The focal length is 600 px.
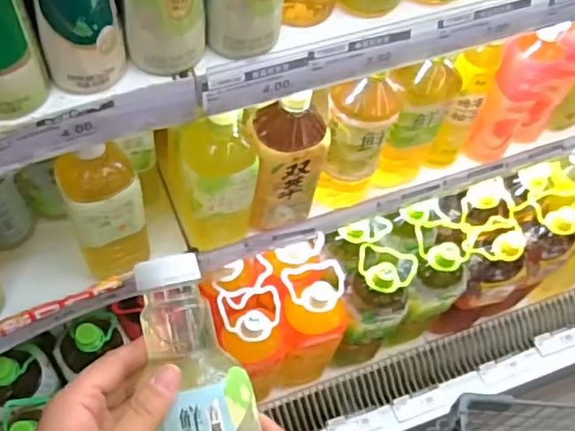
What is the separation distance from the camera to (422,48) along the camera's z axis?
57.8 centimetres

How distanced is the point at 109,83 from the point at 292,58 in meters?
0.155

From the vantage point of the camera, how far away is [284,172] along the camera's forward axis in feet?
2.212

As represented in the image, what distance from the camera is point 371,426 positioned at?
1065mm

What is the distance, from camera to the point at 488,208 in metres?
1.000

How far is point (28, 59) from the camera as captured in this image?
428 mm

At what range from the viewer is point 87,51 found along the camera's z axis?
444 mm

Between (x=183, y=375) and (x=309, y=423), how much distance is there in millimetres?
763

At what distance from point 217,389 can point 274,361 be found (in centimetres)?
55.4

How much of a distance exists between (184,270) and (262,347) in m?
0.520

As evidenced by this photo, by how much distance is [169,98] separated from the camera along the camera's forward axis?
0.504m

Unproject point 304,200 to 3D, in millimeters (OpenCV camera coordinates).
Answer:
(18, -15, 744)

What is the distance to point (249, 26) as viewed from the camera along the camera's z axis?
0.485 m

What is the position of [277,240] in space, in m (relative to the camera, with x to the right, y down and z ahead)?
(-0.016, 0.036, 0.797)

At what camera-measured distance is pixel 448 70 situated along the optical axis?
728mm

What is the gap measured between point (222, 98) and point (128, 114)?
8.1cm

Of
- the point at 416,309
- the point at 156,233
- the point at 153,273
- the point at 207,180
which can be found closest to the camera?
the point at 153,273

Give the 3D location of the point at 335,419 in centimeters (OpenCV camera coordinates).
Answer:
(8.4, 37.3, 106.7)

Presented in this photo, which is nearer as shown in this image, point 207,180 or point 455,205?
point 207,180

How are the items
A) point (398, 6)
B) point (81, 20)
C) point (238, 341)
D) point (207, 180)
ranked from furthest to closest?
point (238, 341)
point (207, 180)
point (398, 6)
point (81, 20)

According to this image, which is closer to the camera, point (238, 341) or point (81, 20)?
point (81, 20)

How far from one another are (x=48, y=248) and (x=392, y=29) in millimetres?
487

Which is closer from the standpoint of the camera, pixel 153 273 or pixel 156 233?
pixel 153 273
